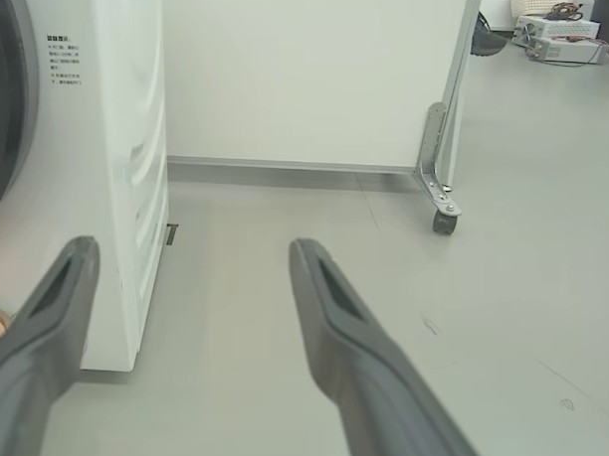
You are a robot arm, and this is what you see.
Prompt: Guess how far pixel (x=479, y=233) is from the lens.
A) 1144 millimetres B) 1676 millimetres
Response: A) 1144 millimetres

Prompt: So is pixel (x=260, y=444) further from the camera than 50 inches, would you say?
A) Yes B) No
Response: B) No

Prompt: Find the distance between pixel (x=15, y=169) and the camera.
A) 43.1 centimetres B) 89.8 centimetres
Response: A) 43.1 centimetres

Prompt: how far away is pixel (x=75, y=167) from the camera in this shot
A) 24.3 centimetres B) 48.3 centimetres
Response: B) 48.3 centimetres

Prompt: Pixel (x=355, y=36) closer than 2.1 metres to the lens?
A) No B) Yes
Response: B) Yes

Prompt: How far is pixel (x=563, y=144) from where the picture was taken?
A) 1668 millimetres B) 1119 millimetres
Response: A) 1668 millimetres

